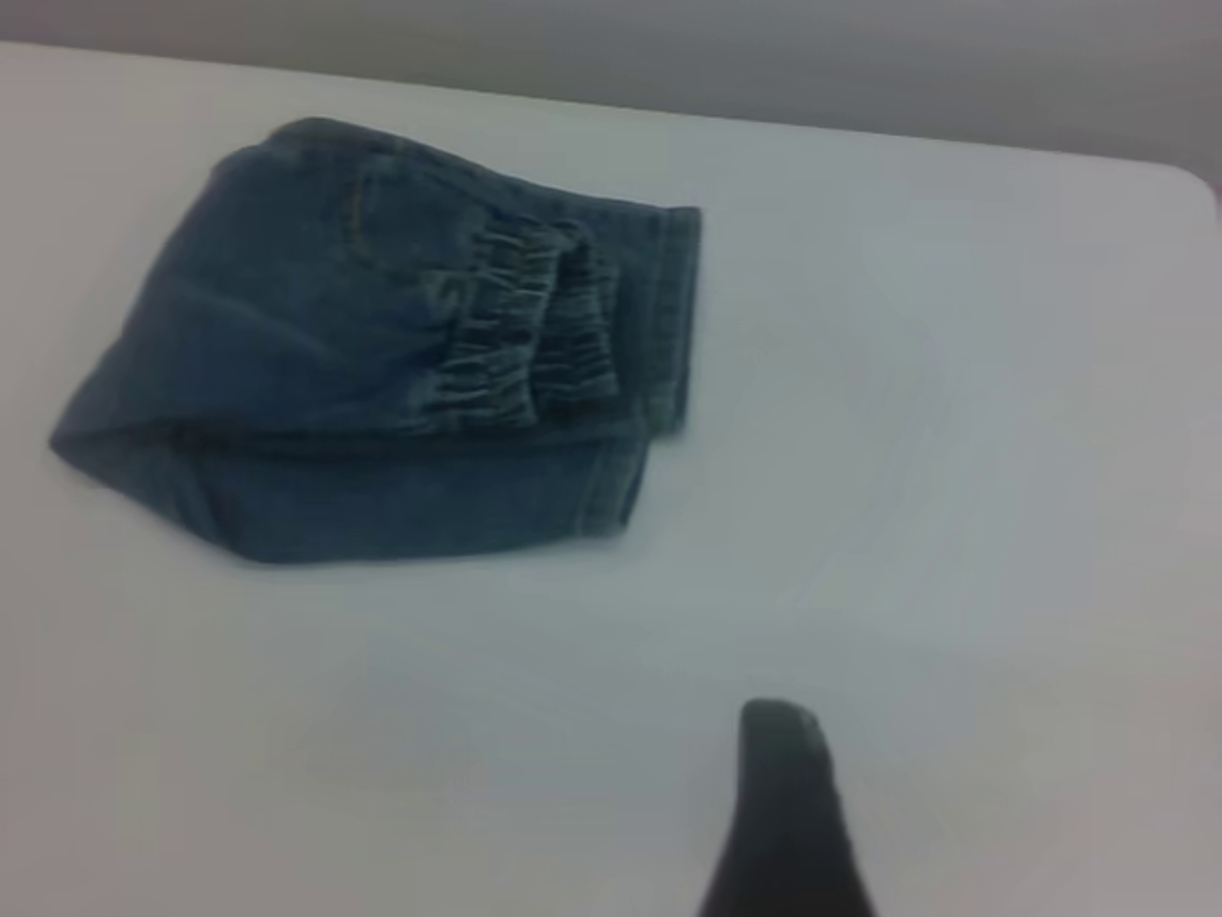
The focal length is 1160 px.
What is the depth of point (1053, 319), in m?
0.63
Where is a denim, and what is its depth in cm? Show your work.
Position in the image: (392, 348)
Opposite edges: (138, 301), (670, 432)
Apparent span = sqrt((670 - 138)^2 + (432 - 301)^2) = 548 px
Physical span: about 26.7 cm
Depth = focal length * physical span / apparent span = 1160 * 26.7 / 548 = 56.5 cm
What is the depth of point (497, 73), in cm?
82.3
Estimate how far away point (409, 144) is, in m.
0.64
